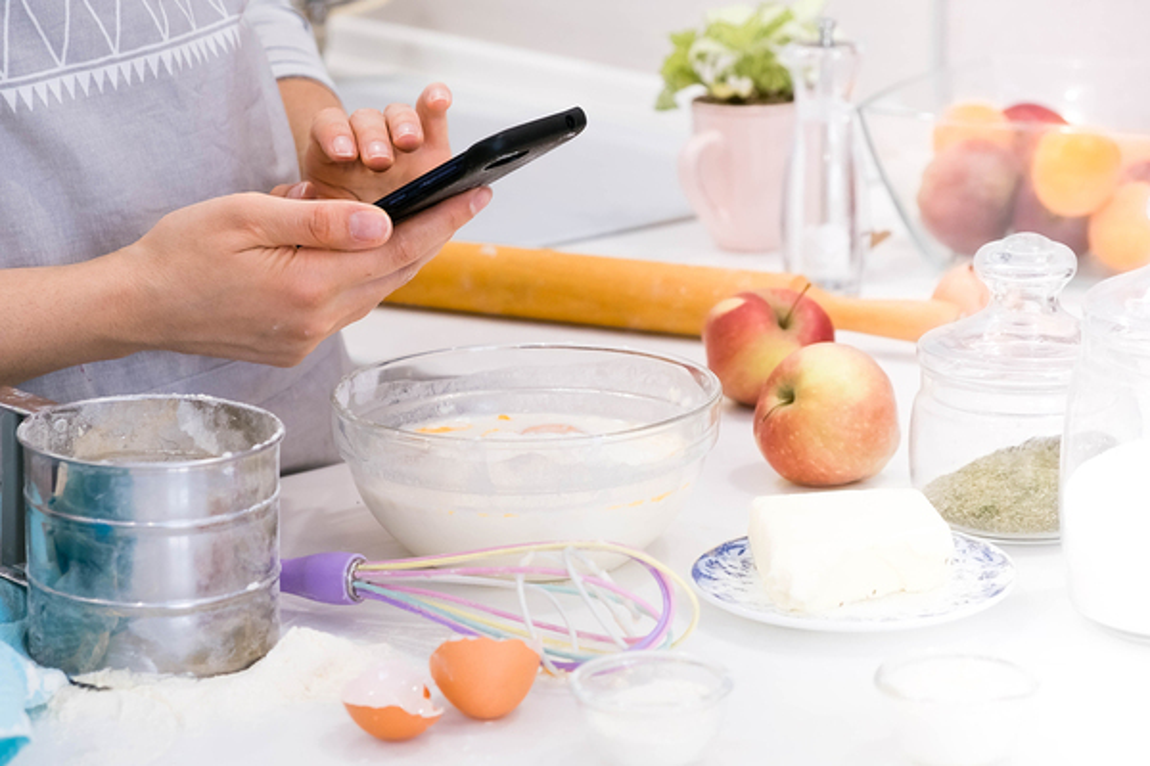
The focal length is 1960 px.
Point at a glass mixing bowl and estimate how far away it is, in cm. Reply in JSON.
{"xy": [528, 445], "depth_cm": 104.0}
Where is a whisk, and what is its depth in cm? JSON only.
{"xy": [522, 579], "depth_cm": 97.6}
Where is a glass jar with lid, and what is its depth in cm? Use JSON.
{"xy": [999, 399], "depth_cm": 113.1}
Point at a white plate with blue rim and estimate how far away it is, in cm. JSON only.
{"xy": [878, 613], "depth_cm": 100.5}
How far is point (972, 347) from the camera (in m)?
1.147
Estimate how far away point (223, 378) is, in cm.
134.2
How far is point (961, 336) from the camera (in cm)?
116.0
